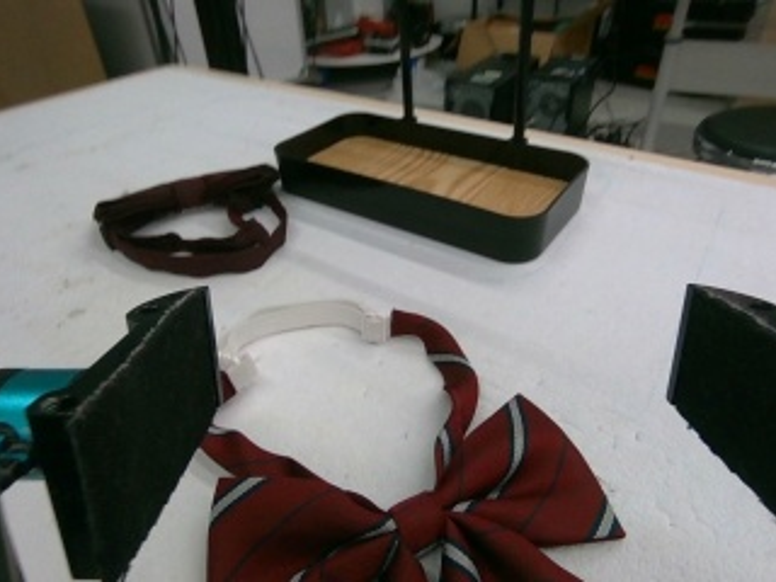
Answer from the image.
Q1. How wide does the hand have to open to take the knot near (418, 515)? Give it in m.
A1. 0.015 m

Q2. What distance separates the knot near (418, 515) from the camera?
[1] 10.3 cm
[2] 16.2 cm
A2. 2

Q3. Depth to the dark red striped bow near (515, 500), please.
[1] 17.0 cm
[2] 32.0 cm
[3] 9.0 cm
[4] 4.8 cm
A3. 1

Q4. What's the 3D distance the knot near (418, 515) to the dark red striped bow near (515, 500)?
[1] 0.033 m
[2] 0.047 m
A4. 1

